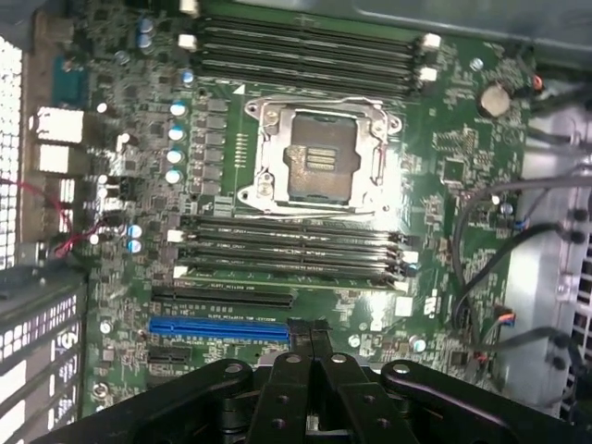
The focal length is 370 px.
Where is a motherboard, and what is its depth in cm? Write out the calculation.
Location: (290, 159)
Opposite edges: (93, 207), (521, 170)
Apparent size = sqrt((521 - 93)^2 + (207 - 170)^2) = 430 px
Real size: about 28.9 cm
Distance from the camera = focal length * real size / apparent size = 370 * 28.9 / 430 = 24.9 cm
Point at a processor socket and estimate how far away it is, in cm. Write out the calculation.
Location: (319, 161)
Opposite edges: (256, 154), (384, 157)
Apparent size = sqrt((384 - 256)^2 + (157 - 154)^2) = 128 px
Real size: about 8.4 cm
Distance from the camera = focal length * real size / apparent size = 370 * 8.4 / 128 = 24.3 cm
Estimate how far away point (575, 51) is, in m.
0.24
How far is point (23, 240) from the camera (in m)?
0.19
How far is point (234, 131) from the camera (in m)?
0.23
